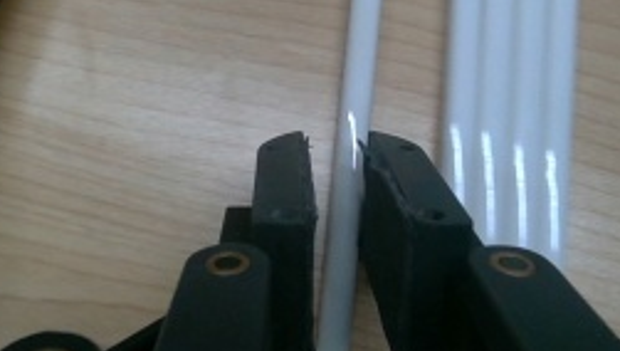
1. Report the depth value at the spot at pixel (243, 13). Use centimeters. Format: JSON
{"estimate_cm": 12.5}
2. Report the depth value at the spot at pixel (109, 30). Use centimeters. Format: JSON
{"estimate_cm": 12.1}
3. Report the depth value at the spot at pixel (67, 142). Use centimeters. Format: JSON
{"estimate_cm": 11.4}
